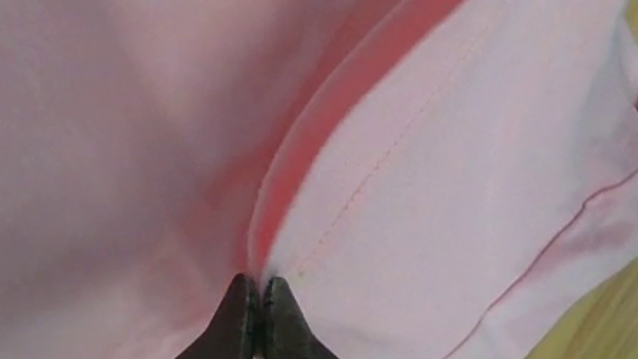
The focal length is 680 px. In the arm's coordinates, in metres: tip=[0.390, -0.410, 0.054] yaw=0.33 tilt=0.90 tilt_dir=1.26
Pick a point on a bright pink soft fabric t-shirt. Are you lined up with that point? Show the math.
Bright pink soft fabric t-shirt: at (2, 70)
Spot straight below the gripper: (178, 265)
Gap right in the image ≈ -0.042 m
Gap up in the image ≈ 0.049 m
Image right, in the arm's axes = (cos(yaw), sin(yaw)) = (cos(0.33), sin(0.33)) = (0.946, 0.324)
Image up, in the arm's axes = (-sin(yaw), cos(yaw)) = (-0.324, 0.946)
Move = gap right × image right + gap up × image up = -0.042 × (0.946, 0.324) + 0.049 × (-0.324, 0.946) = (-0.056, 0.033) m
New position = tip + move = (0.390, -0.410) + (-0.056, 0.033) = (0.334, -0.377) m
Length of the move = √((-0.056)² + 0.033²) = 0.065 m
Lined up (within 0.02 m)? 0.065 ≥ 0.02, so no
